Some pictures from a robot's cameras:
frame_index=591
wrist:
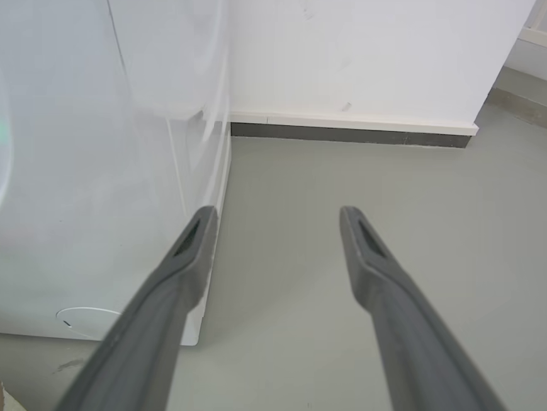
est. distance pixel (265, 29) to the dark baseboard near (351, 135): 363 mm
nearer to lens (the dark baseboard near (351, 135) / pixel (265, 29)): pixel (265, 29)
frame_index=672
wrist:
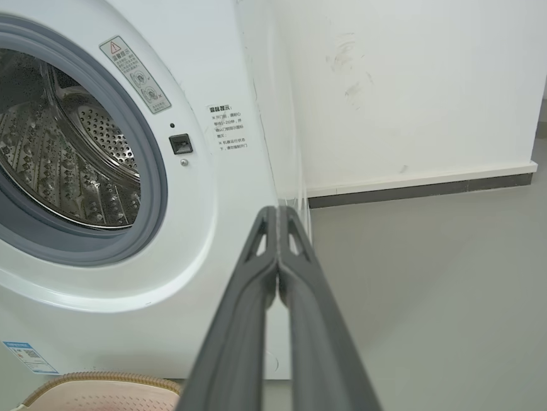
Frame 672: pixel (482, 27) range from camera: 760 mm
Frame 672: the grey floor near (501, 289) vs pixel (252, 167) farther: the grey floor near (501, 289)
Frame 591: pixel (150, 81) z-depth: 207 mm
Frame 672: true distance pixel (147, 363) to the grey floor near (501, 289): 743 mm
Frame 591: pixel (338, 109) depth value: 844 mm
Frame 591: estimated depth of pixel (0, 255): 290 mm
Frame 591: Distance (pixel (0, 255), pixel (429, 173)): 878 mm
